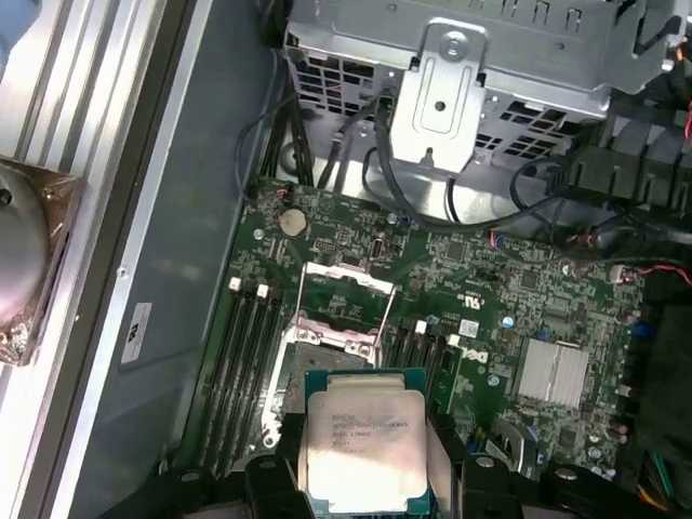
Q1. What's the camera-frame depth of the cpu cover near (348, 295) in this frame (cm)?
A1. about 31.9 cm

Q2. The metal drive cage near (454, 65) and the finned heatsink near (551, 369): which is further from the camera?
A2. the finned heatsink

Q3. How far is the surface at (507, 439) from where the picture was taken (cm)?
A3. about 26.4 cm

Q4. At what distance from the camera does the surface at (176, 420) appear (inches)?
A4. about 12.1 in

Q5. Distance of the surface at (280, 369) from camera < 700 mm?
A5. yes

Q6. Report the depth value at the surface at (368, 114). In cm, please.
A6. about 31.5 cm

